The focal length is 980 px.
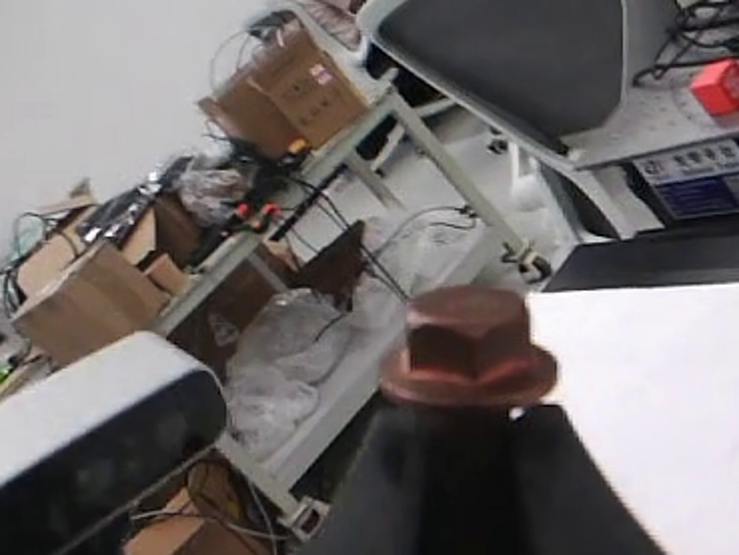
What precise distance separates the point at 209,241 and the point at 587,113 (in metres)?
1.320

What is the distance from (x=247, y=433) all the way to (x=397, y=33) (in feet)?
4.529

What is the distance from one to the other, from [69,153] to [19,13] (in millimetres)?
546

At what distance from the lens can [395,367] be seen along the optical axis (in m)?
0.108

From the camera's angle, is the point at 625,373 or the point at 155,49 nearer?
the point at 625,373

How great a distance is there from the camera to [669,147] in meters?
0.814

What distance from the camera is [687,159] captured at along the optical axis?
80.8 cm

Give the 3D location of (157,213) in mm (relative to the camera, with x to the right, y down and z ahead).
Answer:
(-522, -161, 2494)

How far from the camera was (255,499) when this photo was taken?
2.406m

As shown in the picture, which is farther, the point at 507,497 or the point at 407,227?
the point at 407,227

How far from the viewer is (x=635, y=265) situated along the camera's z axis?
32.22 inches

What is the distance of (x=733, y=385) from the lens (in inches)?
23.56

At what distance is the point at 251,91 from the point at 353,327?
687 mm

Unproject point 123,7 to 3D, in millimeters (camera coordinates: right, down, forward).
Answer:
(-953, -1055, 3891)

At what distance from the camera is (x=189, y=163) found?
102.52 inches

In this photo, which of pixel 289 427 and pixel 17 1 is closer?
pixel 289 427

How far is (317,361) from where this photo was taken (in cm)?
264.8

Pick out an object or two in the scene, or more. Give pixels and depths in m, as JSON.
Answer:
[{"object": "copper bolt", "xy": [467, 351], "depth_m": 0.103}]
